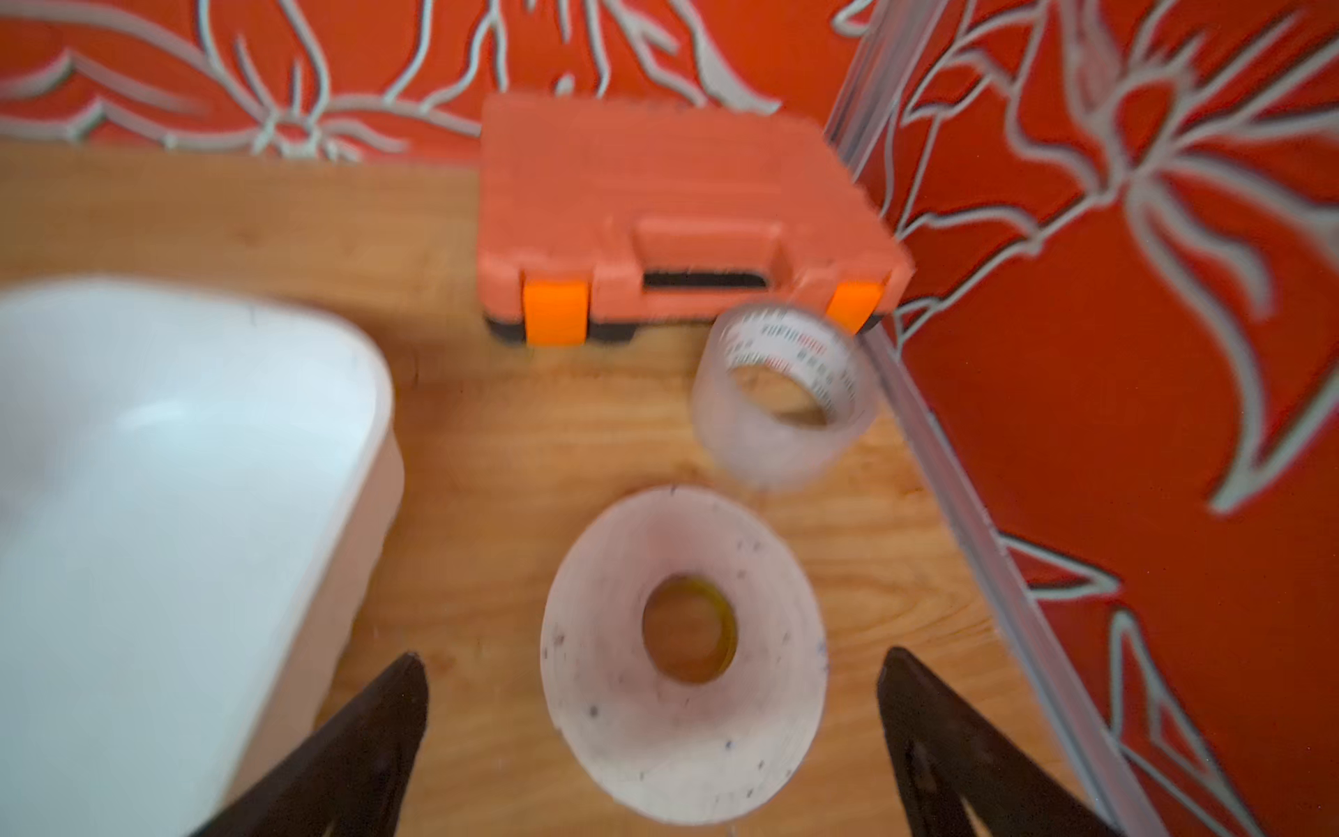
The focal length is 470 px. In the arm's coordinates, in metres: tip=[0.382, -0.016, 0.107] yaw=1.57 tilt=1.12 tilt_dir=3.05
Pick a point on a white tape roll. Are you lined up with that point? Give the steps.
White tape roll: at (690, 751)
Going straight down, the gripper lands at: (608, 730)
Offset right in the image ≈ 0.033 m
Offset up in the image ≈ -0.006 m
Image right, in the arm's axes = (cos(yaw), sin(yaw)) = (cos(1.57), sin(1.57)) = (0.001, 1.000)
Image up, in the arm's axes = (-sin(yaw), cos(yaw)) = (-1.000, 0.001)
Move = offset right × image right + offset up × image up = 0.033 × (0.001, 1.000) + (-0.006) × (-1.000, 0.001) = (0.006, 0.033) m
New position = tip + move = (0.382, -0.016) + (0.006, 0.033) = (0.388, 0.017) m
Distance to move = √(0.006² + 0.033²) = 0.034 m
Lined up (within 0.02 m)? 0.034 ≥ 0.02, so no
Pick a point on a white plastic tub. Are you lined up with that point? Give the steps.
White plastic tub: at (202, 472)
Going straight down, the gripper lands at: (608, 730)
Offset right in the image ≈ -0.186 m
Offset up in the image ≈ 0.085 m
Image right, in the arm's axes = (cos(yaw), sin(yaw)) = (cos(1.57), sin(1.57)) = (0.001, 1.000)
Image up, in the arm's axes = (-sin(yaw), cos(yaw)) = (-1.000, 0.001)
Move = offset right × image right + offset up × image up = -0.186 × (0.001, 1.000) + 0.085 × (-1.000, 0.001) = (-0.085, -0.186) m
New position = tip + move = (0.382, -0.016) + (-0.085, -0.186) = (0.297, -0.202) m
Distance to move = √((-0.085)² + (-0.186)²) = 0.205 m
Lined up (within 0.02 m)? 0.205 ≥ 0.02, so no
